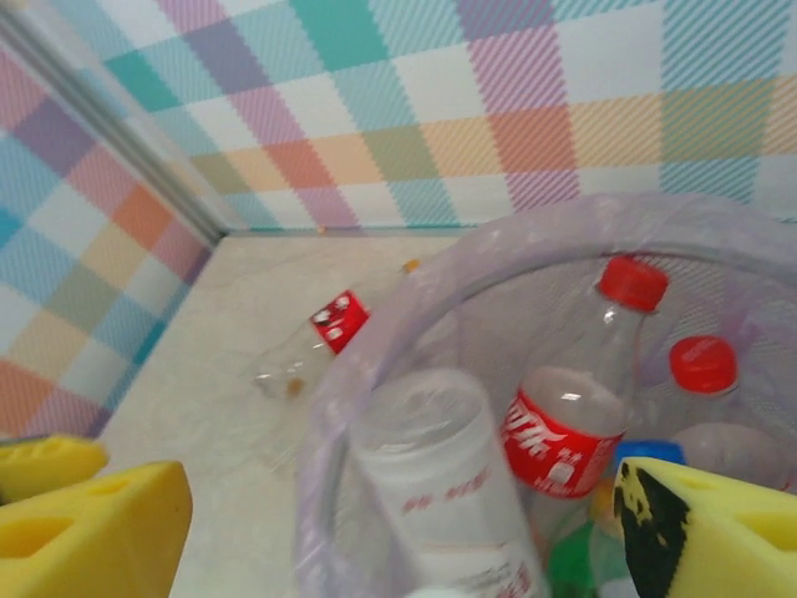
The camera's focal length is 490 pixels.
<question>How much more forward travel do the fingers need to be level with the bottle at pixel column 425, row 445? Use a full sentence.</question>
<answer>The approach-axis offset between the TCP and the bottle at pixel column 425, row 445 is 0.092 meters.</answer>
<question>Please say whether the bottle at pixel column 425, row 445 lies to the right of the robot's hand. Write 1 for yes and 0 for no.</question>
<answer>1</answer>
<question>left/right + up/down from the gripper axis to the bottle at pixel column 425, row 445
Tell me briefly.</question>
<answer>It's 0.012 meters right and 0.075 meters down.</answer>
